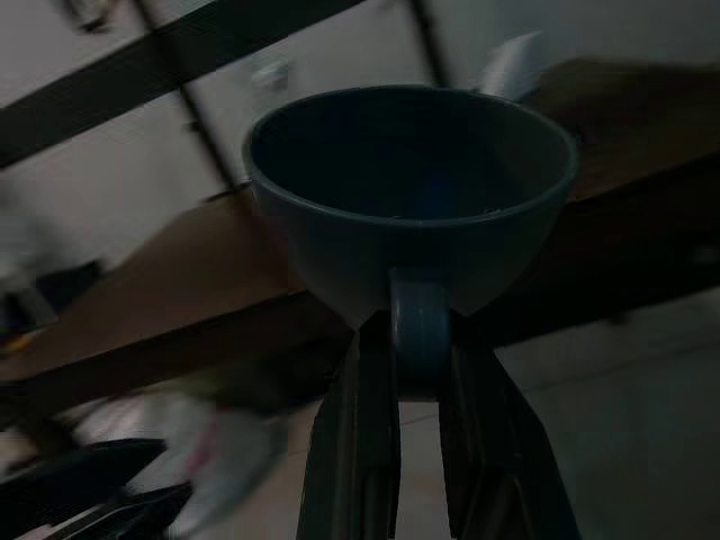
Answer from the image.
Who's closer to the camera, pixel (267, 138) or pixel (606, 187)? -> Pixel (267, 138)
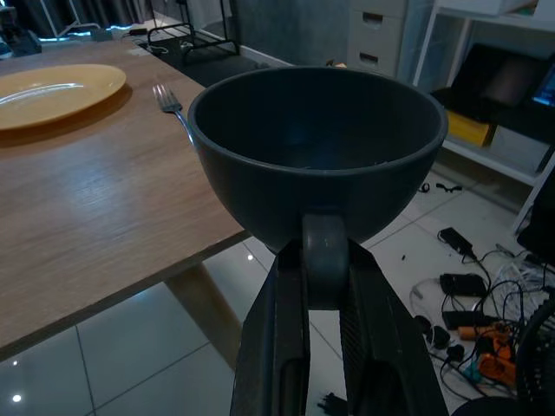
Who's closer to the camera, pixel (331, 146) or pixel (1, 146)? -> Pixel (331, 146)
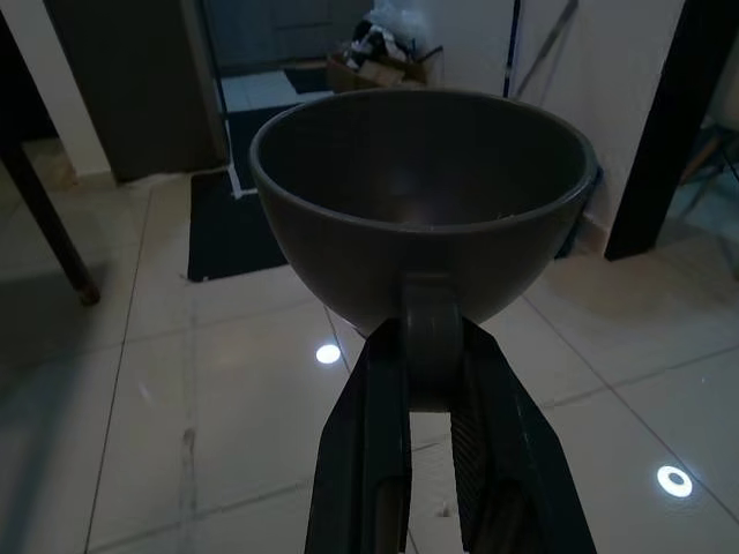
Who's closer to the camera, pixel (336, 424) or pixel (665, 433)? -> Pixel (336, 424)
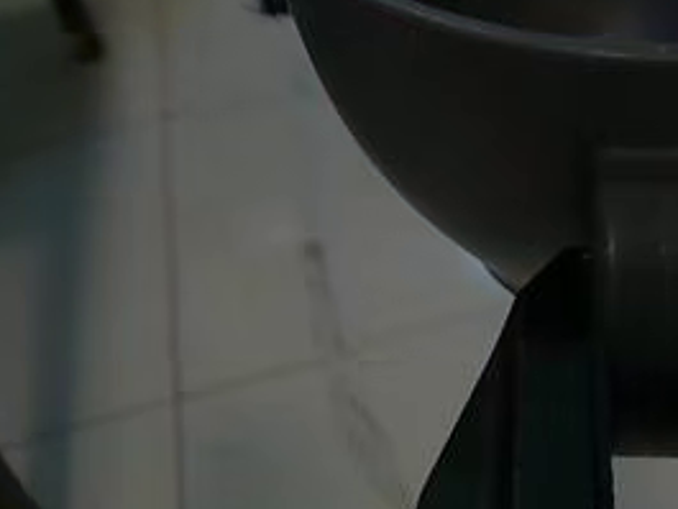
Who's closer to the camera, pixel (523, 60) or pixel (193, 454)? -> Pixel (523, 60)
